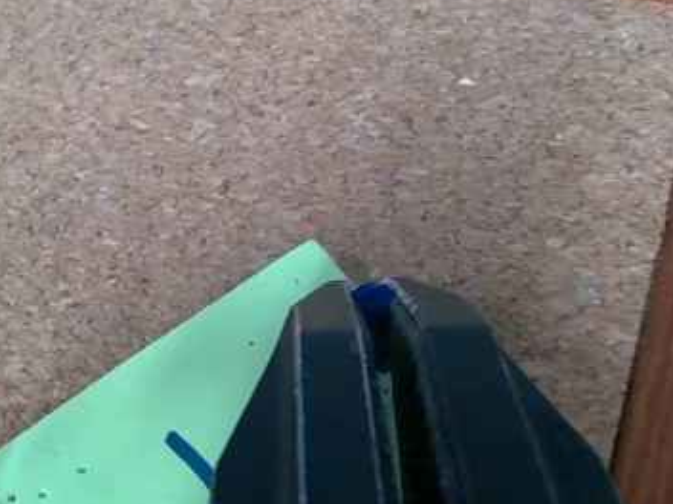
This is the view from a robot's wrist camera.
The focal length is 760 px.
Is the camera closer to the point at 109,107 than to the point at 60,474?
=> No
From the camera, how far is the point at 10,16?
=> Roughly 17.1 centimetres
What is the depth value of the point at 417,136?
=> Roughly 14.2 centimetres
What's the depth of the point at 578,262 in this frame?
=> Roughly 12.4 centimetres
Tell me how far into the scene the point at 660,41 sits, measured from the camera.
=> Roughly 15.8 centimetres
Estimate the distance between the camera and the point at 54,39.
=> Roughly 16.5 centimetres
